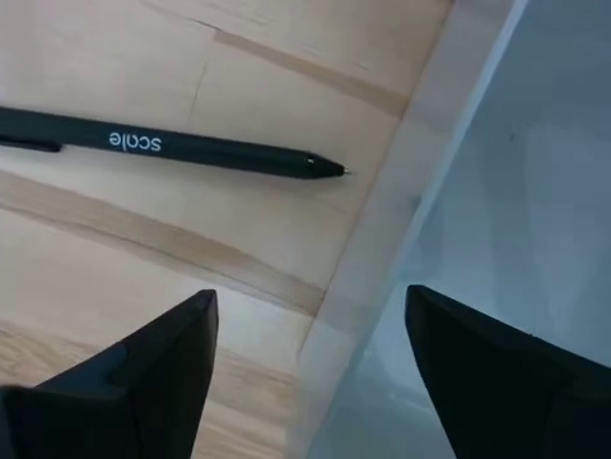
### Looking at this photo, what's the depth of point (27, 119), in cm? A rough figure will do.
about 14 centimetres

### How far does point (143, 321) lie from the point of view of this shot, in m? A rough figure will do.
about 0.16 metres

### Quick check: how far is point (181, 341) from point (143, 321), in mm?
about 98 millimetres

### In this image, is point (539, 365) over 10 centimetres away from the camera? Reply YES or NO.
NO

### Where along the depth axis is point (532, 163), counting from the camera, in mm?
about 159 millimetres

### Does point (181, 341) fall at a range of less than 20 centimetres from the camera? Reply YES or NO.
YES

